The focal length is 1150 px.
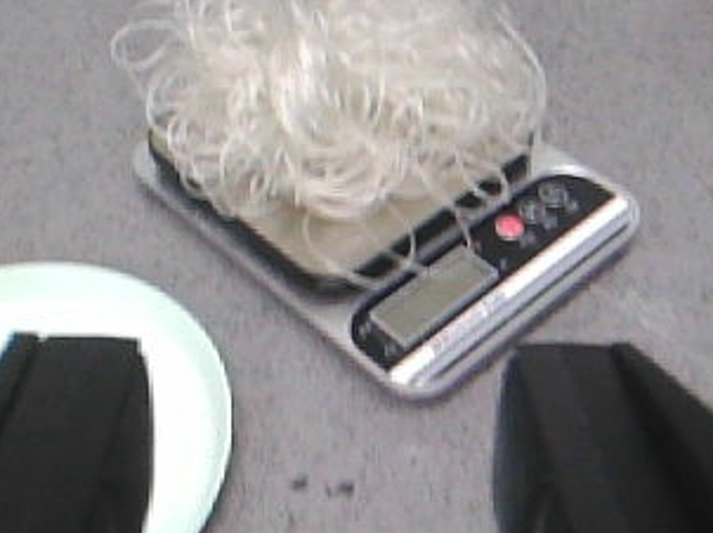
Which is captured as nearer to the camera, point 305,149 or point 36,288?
point 305,149

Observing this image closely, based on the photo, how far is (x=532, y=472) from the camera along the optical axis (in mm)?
103

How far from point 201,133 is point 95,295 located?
0.286 ft

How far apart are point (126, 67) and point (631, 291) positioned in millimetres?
301

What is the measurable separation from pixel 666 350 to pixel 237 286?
0.184m

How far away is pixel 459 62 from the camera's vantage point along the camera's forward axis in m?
0.481

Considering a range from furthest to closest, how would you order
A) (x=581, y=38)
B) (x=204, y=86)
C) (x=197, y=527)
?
1. (x=581, y=38)
2. (x=204, y=86)
3. (x=197, y=527)

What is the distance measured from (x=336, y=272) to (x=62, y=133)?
20.4cm

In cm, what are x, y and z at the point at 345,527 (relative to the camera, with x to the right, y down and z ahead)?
(-0.4, 9.4, 43.3)

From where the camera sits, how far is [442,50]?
1.582ft

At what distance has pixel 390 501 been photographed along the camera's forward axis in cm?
44.0

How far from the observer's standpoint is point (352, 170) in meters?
0.478

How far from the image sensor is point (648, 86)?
595 millimetres

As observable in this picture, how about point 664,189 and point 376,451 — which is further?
point 664,189

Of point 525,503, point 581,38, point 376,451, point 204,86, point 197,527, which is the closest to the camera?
point 525,503

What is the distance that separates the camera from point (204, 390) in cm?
46.0

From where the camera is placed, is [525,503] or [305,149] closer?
[525,503]

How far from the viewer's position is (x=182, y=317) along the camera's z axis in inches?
18.76

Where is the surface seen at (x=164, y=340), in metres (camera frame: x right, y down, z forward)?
(-0.079, 0.030, 0.479)

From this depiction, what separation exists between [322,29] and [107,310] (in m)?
0.149

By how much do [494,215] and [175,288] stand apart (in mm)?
145

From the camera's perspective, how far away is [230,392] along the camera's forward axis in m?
0.450

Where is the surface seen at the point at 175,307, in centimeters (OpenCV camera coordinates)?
(-7.5, 1.7, 48.0)
